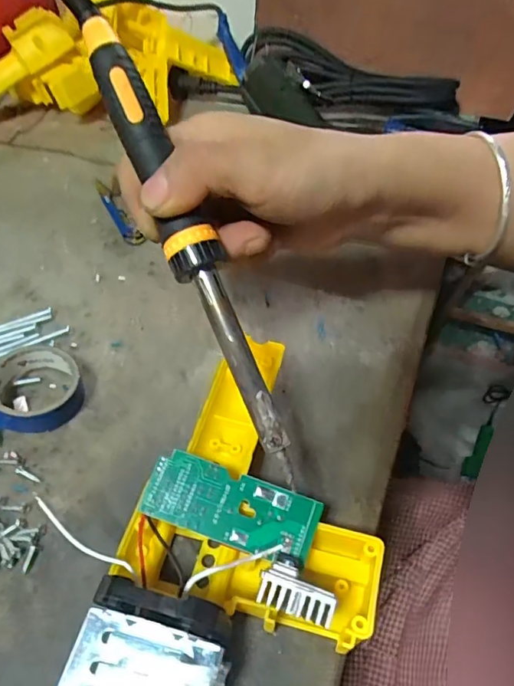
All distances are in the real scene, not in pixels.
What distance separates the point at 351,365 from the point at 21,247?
270mm

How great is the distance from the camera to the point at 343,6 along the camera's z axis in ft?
1.801

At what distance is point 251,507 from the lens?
0.755 feet

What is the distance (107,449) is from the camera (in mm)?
285

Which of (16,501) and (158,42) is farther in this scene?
(158,42)

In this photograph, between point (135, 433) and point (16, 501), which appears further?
point (135, 433)

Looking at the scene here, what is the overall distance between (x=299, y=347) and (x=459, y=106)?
1.214 ft

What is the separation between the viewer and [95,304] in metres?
0.362

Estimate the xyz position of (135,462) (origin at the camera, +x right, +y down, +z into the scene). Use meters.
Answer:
(-0.068, 0.069, 0.279)

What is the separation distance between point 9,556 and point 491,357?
4.551 feet

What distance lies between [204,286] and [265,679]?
175 mm

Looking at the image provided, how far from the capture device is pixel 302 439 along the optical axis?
0.293 m

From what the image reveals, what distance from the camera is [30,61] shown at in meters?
0.487

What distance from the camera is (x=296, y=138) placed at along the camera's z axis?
226 mm

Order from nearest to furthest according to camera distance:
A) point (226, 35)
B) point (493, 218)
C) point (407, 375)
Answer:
point (493, 218)
point (407, 375)
point (226, 35)

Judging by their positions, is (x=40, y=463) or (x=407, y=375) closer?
(x=40, y=463)

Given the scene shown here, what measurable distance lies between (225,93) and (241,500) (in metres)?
0.459

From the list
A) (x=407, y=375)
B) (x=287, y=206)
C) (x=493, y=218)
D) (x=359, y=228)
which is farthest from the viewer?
(x=407, y=375)

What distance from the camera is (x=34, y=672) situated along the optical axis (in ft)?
0.681

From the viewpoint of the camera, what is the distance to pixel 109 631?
192 mm

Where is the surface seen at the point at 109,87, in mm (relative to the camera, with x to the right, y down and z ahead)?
(-62, -105, 224)

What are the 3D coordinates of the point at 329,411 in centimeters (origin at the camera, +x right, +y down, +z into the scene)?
(4.5, 4.4, 30.8)

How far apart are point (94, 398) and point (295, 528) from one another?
152 millimetres
